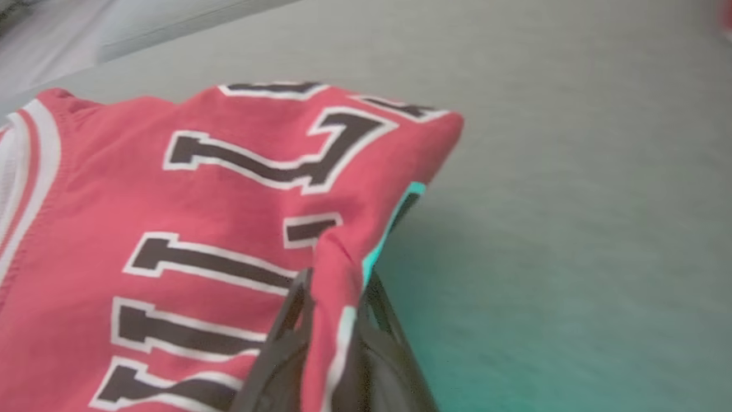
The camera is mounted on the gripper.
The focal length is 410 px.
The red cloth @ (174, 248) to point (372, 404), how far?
~7.0 cm
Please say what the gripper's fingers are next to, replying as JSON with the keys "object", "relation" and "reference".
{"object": "gripper fingers", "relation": "next to", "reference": "red fabric"}
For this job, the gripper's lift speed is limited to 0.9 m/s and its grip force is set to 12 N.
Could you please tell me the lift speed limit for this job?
0.9 m/s
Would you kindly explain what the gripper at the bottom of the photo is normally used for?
It is normally used for grasping and holding objects so they can be moved.
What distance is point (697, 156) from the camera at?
Looks like 13.8 cm.
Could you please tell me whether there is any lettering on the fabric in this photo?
Yes, there is.
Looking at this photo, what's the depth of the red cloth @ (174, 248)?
Estimated at 10.6 cm.
